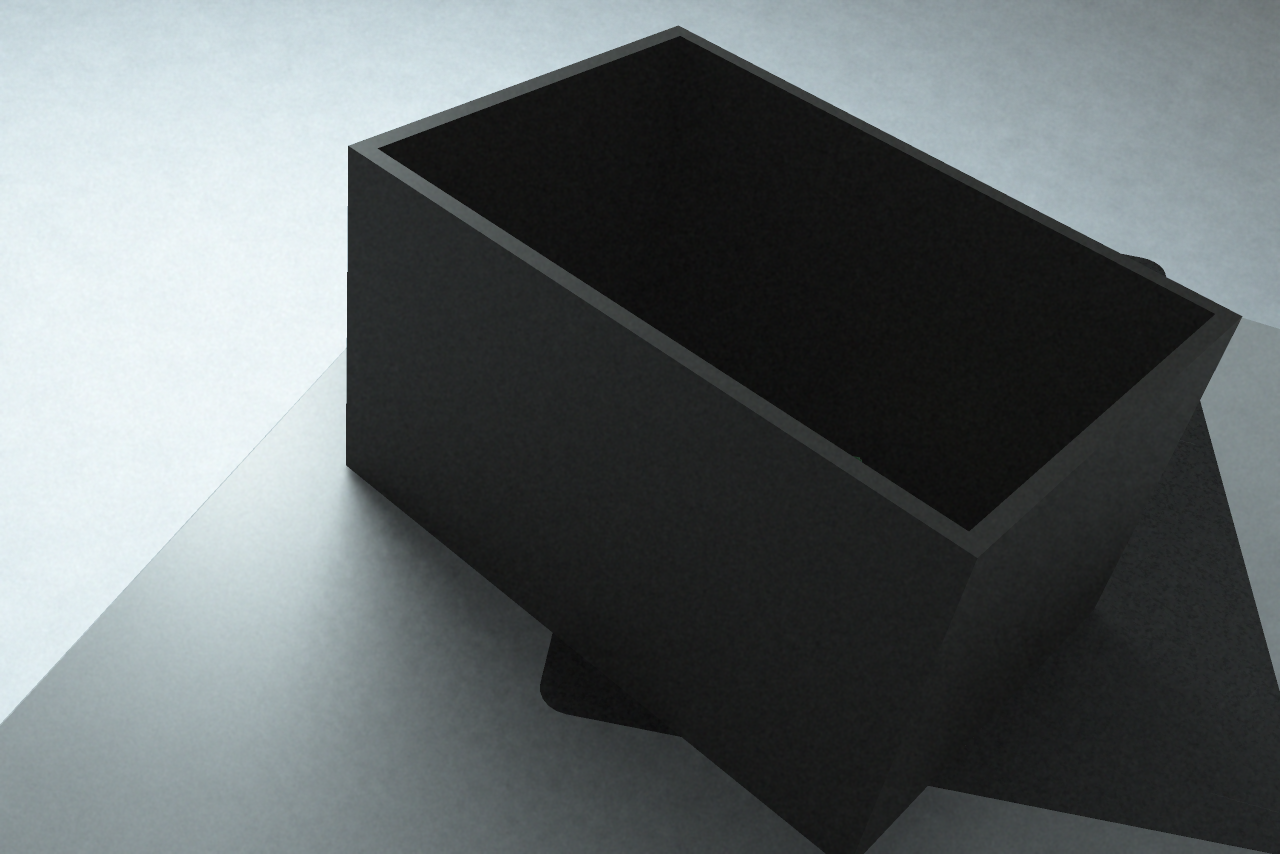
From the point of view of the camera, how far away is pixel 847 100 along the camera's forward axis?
2.72m

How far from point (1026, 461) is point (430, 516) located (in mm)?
349

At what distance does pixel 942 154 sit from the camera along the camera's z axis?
8.560ft

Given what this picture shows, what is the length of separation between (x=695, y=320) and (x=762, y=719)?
13.93 inches

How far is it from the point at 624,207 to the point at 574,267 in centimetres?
5.2

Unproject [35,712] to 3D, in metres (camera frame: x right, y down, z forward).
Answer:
(-0.298, 0.141, 0.703)

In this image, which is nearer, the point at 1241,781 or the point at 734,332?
the point at 1241,781

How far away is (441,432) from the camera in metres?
0.78

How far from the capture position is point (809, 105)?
2.735 ft

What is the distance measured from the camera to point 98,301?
6.389 ft

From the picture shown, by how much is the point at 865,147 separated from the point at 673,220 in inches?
6.65

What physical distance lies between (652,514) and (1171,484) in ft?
1.48

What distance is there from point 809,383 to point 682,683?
0.27 metres

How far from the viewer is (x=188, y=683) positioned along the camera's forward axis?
0.73m

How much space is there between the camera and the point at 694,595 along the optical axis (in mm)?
688

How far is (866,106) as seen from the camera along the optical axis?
8.903 feet

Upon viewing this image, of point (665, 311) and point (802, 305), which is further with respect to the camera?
point (665, 311)

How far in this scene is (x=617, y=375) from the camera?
0.66 m

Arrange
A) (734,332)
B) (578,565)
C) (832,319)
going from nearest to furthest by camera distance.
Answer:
(578,565), (832,319), (734,332)

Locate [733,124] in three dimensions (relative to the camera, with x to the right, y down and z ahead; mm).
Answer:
(58, -186, 879)

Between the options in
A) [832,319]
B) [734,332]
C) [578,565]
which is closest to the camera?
[578,565]

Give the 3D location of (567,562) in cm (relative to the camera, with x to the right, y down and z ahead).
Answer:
(-3.8, 7.1, 75.0)
